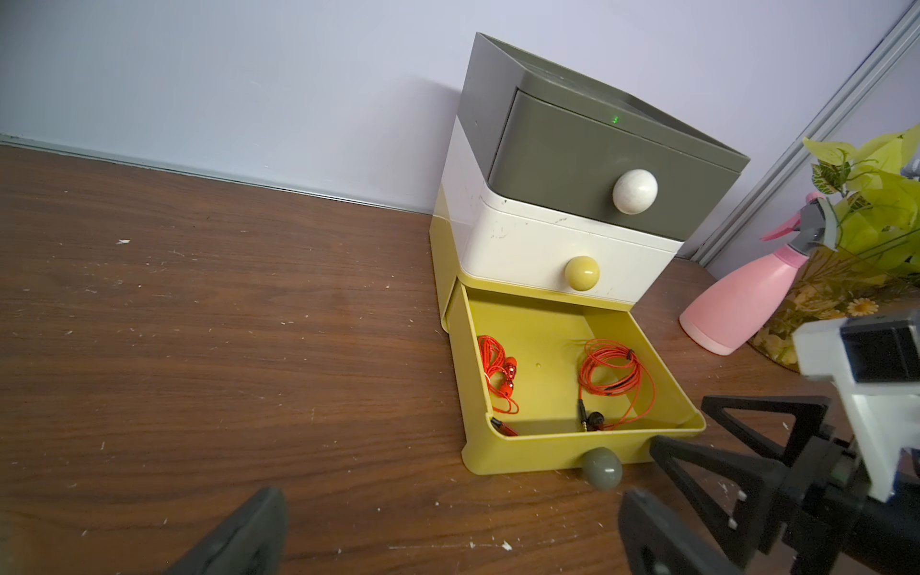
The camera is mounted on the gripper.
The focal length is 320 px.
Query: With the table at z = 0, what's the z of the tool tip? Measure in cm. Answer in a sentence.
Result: To bring its tips level with the table, the hand must descend 13.8 centimeters.
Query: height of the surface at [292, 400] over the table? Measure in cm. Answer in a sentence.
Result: The surface at [292, 400] is 0.0 centimeters above the table.
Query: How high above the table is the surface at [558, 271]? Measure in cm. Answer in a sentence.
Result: Measured up from the table, the surface at [558, 271] is at 9.7 centimeters.
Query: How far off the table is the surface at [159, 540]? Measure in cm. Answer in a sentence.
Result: The surface at [159, 540] is 0.0 centimeters above the table.
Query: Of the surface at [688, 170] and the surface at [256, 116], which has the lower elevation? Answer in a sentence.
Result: The one that's lower is the surface at [256, 116].
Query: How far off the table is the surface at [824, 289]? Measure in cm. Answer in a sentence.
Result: Measured up from the table, the surface at [824, 289] is at 11.4 centimeters.
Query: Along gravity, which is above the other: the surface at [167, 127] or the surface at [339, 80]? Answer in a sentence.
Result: The one that's higher is the surface at [339, 80].
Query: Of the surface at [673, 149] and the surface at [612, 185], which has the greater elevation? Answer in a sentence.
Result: Of the surface at [673, 149] and the surface at [612, 185], the surface at [673, 149] is higher.
